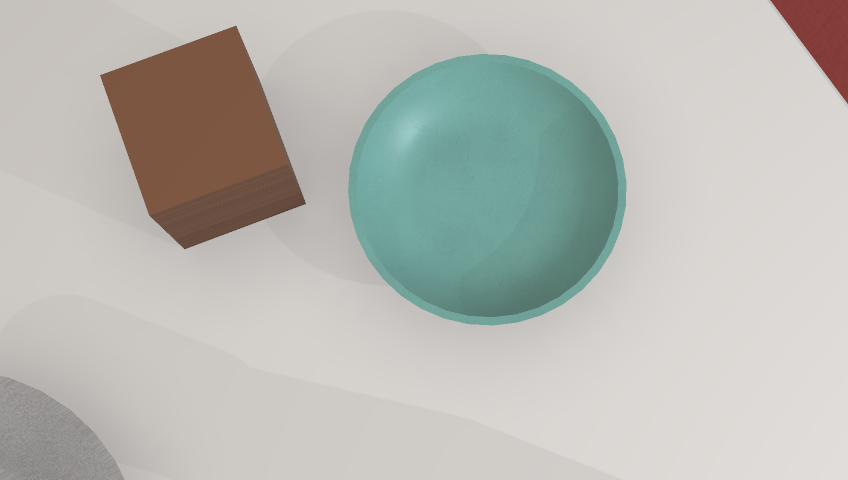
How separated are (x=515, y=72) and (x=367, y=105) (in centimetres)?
5.9

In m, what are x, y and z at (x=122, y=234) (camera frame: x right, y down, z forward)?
(-0.114, -0.002, 0.496)

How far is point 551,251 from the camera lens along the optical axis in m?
0.488

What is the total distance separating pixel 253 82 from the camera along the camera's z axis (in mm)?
441

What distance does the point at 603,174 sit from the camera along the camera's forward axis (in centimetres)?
48.4

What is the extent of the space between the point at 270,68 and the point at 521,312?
5.42 inches

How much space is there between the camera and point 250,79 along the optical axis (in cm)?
44.1

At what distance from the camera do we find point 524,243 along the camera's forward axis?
0.490m

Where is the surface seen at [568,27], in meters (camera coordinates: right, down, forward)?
(0.056, -0.083, 0.510)

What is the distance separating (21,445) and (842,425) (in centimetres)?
29.9

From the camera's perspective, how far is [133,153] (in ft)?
1.434

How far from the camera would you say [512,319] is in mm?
469

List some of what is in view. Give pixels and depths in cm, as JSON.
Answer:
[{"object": "bowl", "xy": [487, 189], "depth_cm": 49.4}]

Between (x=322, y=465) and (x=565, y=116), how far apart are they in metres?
0.158

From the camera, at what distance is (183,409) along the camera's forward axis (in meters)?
0.483
